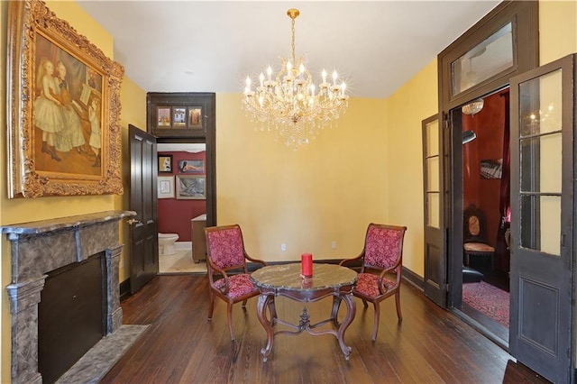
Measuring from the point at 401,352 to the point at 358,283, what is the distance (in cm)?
68

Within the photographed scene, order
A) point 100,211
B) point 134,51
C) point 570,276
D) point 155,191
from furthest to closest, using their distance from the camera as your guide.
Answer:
point 155,191 → point 134,51 → point 100,211 → point 570,276

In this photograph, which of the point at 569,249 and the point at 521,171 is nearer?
the point at 569,249

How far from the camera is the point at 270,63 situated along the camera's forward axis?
3.56 m

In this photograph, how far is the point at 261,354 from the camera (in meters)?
2.36

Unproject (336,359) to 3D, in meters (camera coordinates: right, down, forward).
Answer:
(0.40, 1.39, 2.29)

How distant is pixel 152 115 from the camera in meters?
4.67

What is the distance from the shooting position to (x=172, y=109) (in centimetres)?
471

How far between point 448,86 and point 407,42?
0.73m

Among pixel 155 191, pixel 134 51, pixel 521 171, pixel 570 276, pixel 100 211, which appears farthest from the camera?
pixel 155 191

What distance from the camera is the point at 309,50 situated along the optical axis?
10.7ft

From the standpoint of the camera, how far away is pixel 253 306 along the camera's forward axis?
11.3 ft

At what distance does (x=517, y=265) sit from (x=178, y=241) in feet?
21.3

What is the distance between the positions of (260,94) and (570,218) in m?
2.66

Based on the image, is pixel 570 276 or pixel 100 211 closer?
pixel 570 276

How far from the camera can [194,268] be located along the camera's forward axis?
16.3ft

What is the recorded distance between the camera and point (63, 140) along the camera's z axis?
2162 mm

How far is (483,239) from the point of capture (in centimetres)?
461

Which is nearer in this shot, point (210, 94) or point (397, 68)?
point (397, 68)

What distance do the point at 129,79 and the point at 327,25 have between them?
119 inches

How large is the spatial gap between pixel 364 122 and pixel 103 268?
4.42m

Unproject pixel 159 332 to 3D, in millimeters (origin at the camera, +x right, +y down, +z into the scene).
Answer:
(-1310, 1420, 2779)

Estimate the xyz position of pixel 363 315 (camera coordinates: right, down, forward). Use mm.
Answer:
(845, 1392, 3082)
